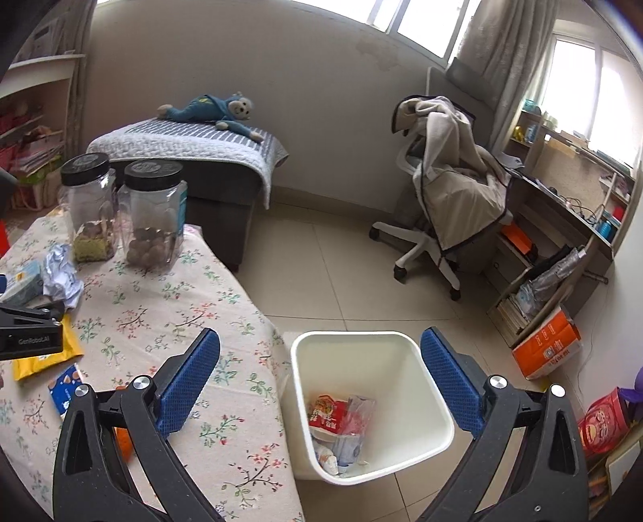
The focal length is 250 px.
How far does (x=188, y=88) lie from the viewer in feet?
2.61

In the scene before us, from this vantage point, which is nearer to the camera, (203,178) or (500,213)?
(203,178)

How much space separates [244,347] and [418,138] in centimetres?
113.5

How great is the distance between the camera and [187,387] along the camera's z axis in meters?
0.07

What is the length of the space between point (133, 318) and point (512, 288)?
1401 millimetres

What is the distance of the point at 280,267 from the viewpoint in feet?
2.83

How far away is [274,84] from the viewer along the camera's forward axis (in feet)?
2.93

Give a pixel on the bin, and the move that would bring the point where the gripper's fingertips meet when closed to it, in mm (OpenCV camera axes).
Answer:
[406,349], offset (145, 113, 264)

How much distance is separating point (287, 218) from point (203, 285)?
0.84m

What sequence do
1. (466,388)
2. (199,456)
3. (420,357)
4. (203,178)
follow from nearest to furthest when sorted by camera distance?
(466,388)
(199,456)
(420,357)
(203,178)

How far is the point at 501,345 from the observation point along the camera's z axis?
905 millimetres

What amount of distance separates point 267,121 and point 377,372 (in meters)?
1.10

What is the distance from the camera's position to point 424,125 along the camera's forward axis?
872 mm

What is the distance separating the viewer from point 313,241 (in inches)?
41.99

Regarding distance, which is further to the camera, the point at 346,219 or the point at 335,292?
the point at 346,219

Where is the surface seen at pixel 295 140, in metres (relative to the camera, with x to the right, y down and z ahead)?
(-0.125, -0.589, 1.093)

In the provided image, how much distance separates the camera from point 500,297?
1.02 meters

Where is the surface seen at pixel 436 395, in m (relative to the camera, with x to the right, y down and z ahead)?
(0.176, 0.205, 0.313)
